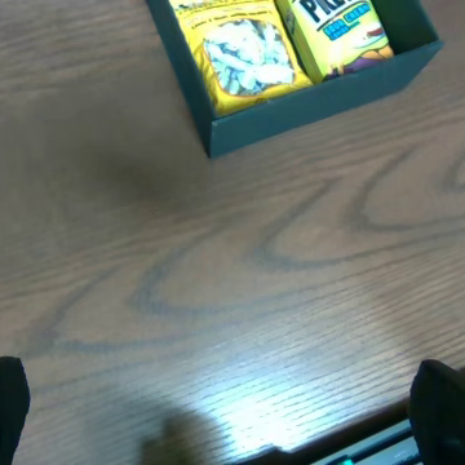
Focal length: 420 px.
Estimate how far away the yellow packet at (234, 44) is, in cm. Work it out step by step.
Real size ≈ 8.8 cm
Edges: (195, 61), (282, 25)
Size in the image = sqrt((282 - 195)^2 + (61 - 25)^2) = 94 px
Depth = focal length * real size / size in the image = 420 * 8.8 / 94 = 39.3 cm
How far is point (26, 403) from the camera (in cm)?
9.8
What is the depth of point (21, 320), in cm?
35.8
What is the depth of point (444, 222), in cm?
38.3
